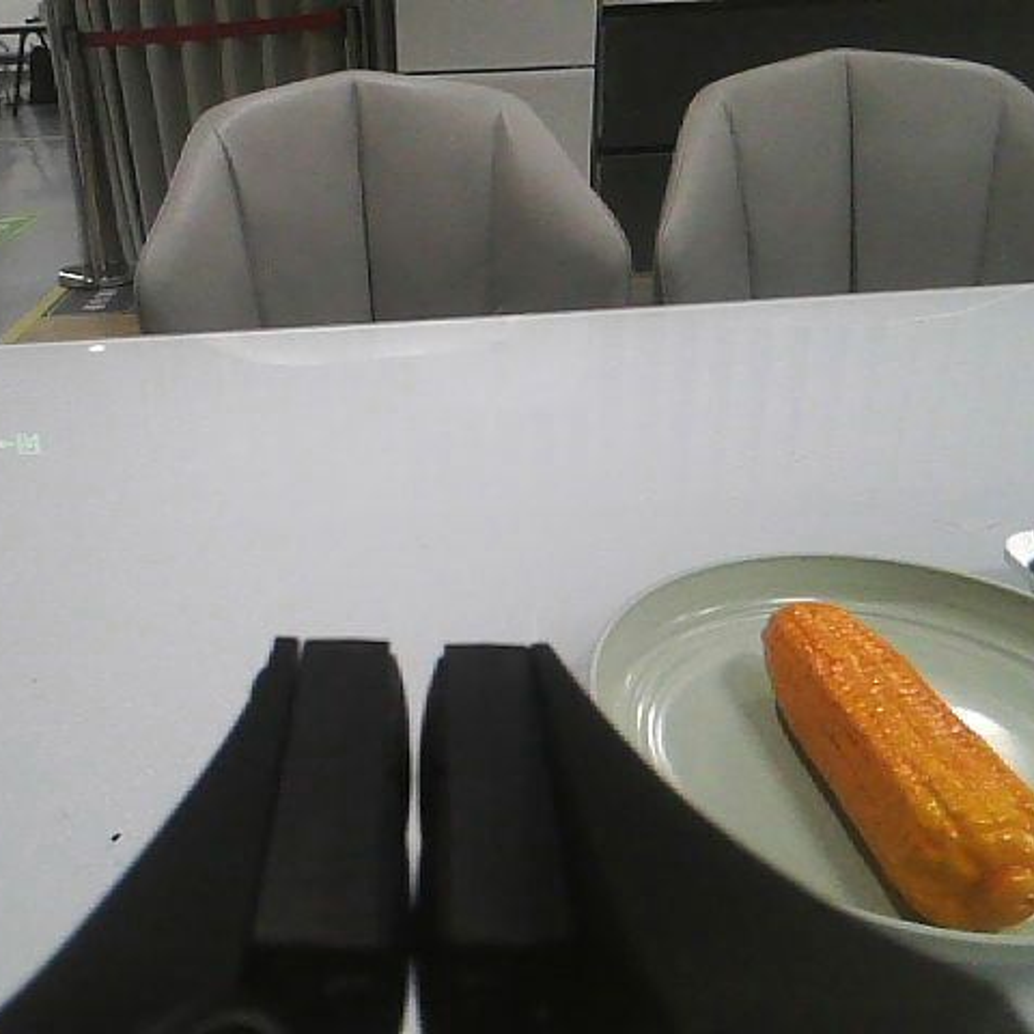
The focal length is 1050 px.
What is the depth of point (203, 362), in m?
0.785
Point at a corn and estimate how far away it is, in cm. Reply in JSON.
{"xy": [955, 830], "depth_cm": 28.1}
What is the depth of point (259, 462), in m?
0.620
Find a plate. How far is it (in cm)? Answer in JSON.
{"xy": [681, 679], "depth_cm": 39.4}
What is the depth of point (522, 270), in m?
1.082
